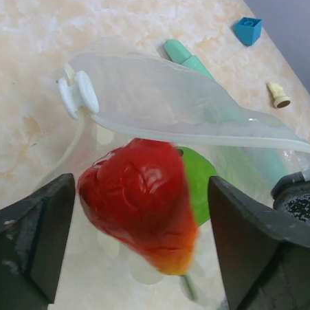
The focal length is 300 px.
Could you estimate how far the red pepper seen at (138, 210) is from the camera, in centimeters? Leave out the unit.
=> 13.3
